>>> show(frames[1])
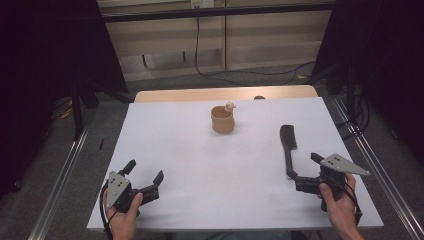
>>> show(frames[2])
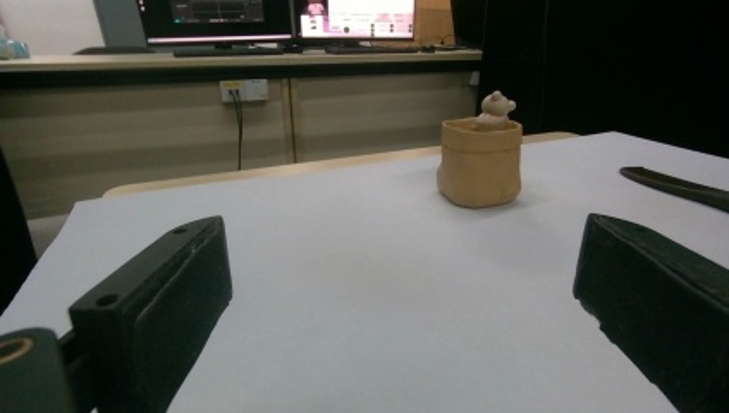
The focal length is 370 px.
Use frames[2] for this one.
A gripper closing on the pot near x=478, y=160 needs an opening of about 73 mm.
